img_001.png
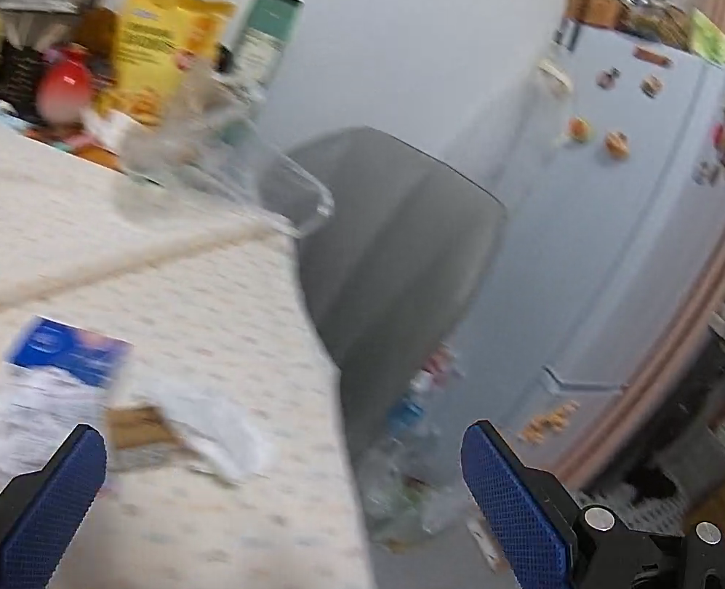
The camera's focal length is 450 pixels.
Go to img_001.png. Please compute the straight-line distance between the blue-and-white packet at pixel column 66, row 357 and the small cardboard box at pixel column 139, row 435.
About 3.1 inches
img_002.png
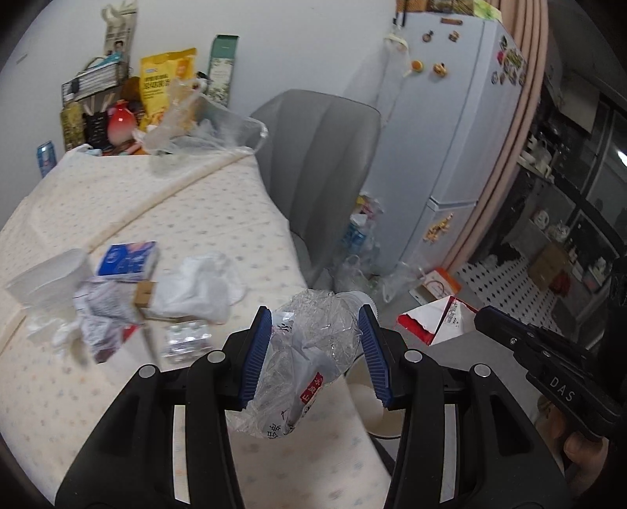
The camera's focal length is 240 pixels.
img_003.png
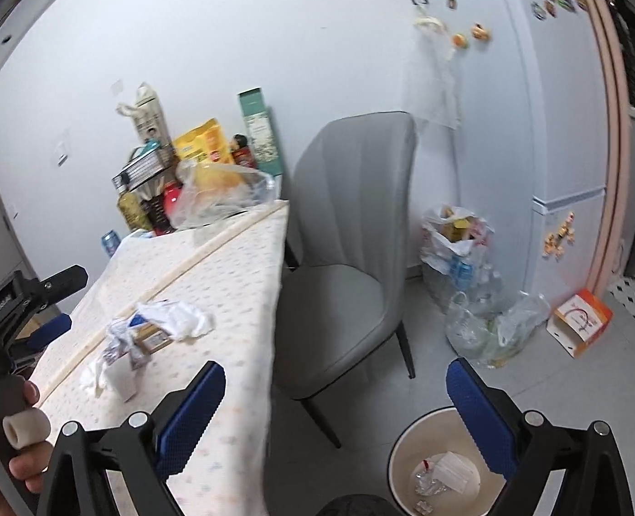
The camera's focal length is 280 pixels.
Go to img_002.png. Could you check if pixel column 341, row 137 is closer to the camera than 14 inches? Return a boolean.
False
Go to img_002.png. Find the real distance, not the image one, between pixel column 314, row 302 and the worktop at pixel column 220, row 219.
About 9.3 inches
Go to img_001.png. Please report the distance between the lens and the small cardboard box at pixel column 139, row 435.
About 8.3 inches
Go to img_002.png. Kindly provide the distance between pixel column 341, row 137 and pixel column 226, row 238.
About 18.5 inches
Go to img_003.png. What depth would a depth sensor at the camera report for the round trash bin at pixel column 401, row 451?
About 16.3 inches
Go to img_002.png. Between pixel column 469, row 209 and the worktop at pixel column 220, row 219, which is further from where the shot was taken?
Pixel column 469, row 209
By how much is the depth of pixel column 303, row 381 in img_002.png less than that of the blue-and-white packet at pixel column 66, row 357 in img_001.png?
5.0 inches
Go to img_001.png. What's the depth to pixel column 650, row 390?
About 44.7 inches
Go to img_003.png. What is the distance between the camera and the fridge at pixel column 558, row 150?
About 21.0 inches
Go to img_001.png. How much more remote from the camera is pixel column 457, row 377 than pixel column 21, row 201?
About 35.2 inches
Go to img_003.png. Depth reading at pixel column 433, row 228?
About 43.3 inches
